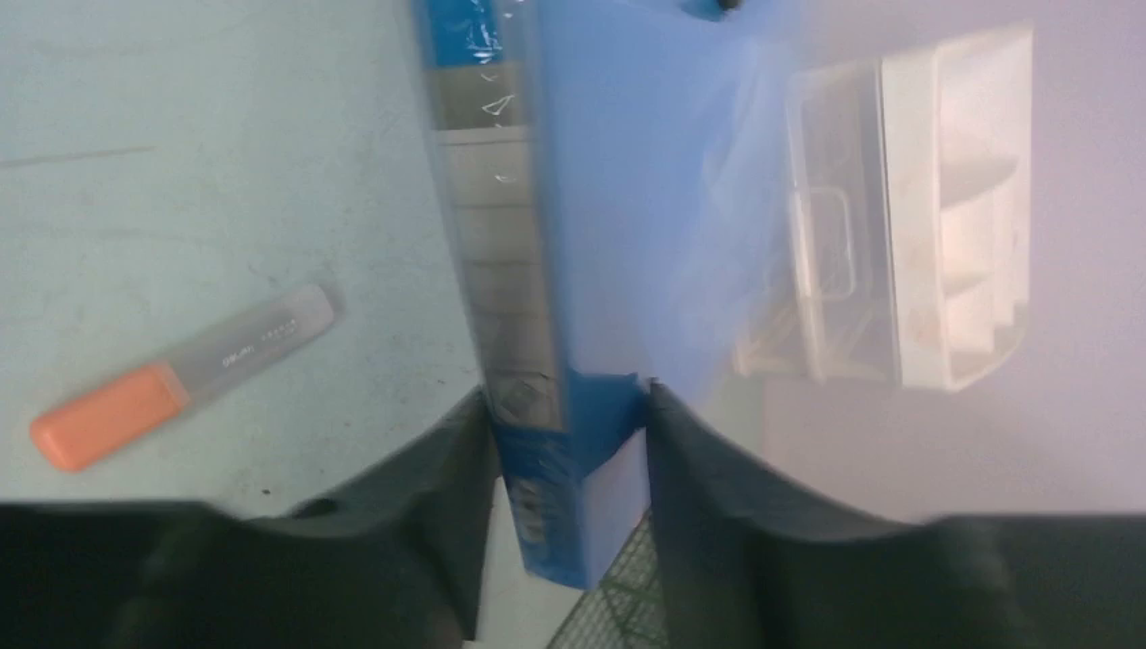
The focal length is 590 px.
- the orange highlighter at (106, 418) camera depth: 21.3 centimetres
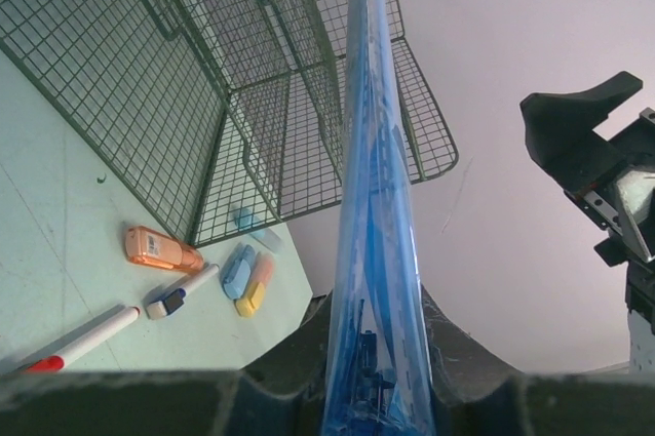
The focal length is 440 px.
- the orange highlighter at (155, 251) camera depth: 31.8 centimetres
